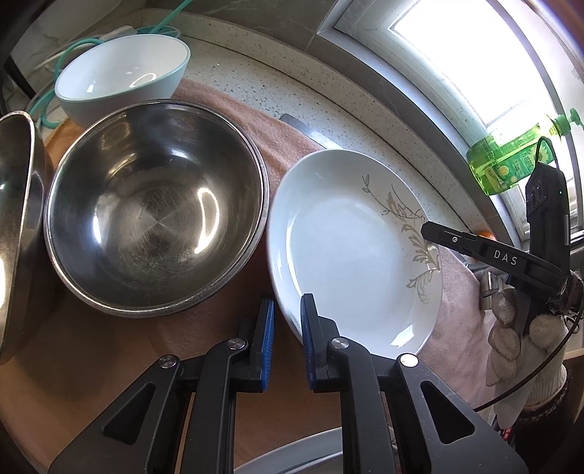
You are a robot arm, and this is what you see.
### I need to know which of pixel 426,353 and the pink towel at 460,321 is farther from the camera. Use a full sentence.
Of the pair pixel 426,353 and the pink towel at 460,321, the one farther out is the pink towel at 460,321.

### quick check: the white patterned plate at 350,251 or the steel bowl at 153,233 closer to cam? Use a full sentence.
When the white patterned plate at 350,251 and the steel bowl at 153,233 are compared by distance to the camera, the closer is the steel bowl.

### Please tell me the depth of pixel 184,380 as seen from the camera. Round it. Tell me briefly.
Looking through the camera, pixel 184,380 is about 6 cm away.

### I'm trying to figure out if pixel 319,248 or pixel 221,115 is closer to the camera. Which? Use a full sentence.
Between pixel 319,248 and pixel 221,115, the one closer to the camera is pixel 221,115.

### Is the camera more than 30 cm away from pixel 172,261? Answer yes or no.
No

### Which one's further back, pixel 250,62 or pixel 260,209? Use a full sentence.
Measured from the camera, the farther of pixel 250,62 and pixel 260,209 is pixel 250,62.

